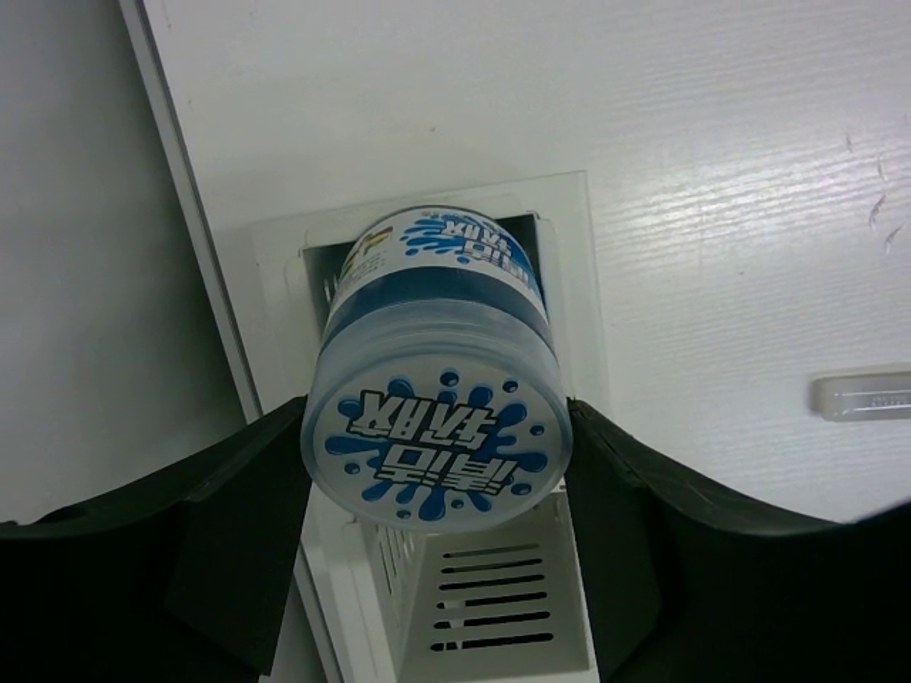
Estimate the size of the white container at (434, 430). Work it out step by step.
Actual size: about 8.8 cm
Opposite edges: (415, 530), (488, 220)
Apparent size = sqrt((488 - 415)^2 + (530 - 220)^2) = 318 px
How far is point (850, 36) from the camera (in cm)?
26.6
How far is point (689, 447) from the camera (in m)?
0.318
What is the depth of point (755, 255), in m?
0.292
